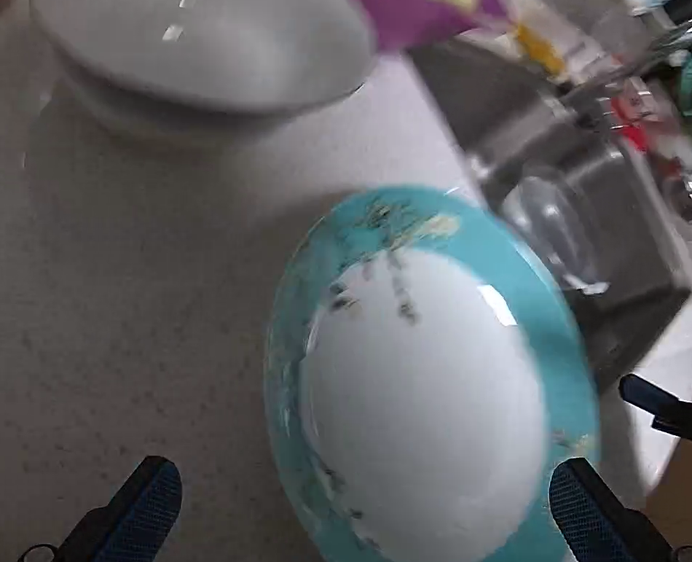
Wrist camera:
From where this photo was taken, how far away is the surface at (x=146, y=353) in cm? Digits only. 19.1
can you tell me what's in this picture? a kitchen counter beside a metal sink, with a teal-rimmed plate that has a floral pattern and a plain whitish bowl on it.
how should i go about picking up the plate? grip the rim gently and keep it level
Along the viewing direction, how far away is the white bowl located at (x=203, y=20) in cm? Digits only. 29.2
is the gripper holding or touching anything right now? it doesn't look like it's holding anything, the fingers are spread wide open.
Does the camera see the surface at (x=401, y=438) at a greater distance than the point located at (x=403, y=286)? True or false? false
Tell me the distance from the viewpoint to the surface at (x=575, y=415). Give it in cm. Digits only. 27.7
